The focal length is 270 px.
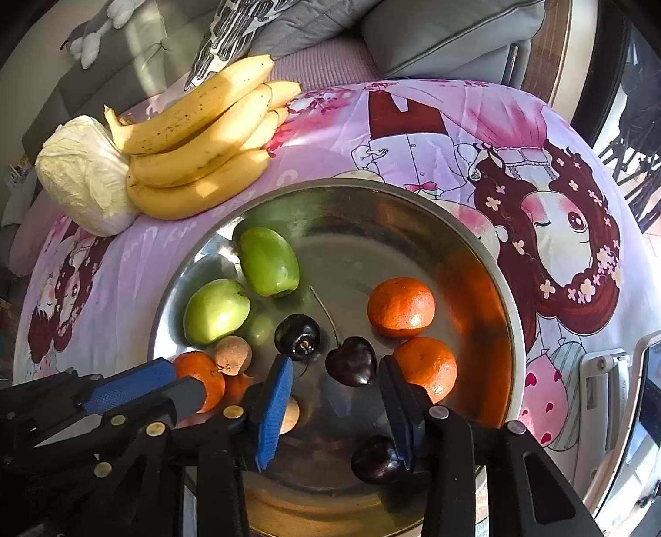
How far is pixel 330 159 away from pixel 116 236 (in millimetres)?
296

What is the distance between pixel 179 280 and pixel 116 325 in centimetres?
12.7

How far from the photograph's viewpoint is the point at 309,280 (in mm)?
186

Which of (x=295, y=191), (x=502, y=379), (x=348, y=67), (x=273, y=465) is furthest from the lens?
(x=348, y=67)

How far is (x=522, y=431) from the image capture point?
2.22 inches

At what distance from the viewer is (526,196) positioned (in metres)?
0.173

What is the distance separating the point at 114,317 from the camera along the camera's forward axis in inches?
8.38

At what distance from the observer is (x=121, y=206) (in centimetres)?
23.7

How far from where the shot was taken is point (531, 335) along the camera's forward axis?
5.15 inches

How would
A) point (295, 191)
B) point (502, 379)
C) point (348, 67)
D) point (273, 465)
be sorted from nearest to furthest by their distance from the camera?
point (502, 379) < point (273, 465) < point (295, 191) < point (348, 67)

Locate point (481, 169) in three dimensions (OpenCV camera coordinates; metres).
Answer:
(0.131, -0.089, 0.196)

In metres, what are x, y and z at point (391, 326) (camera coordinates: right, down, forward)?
(0.032, 0.030, 0.134)

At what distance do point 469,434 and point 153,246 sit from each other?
0.303m

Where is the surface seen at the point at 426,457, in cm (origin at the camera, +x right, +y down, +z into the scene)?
(2.9, 5.6, 6.1)

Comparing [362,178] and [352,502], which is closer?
[352,502]

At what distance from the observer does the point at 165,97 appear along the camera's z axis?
1.807ft

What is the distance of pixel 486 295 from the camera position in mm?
132

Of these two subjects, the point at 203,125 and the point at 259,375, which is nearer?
the point at 259,375

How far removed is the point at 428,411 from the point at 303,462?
104 millimetres

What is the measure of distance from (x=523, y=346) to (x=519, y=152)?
200mm

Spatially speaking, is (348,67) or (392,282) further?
(348,67)

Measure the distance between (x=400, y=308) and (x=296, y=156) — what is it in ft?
0.630

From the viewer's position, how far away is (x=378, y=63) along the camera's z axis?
323 mm
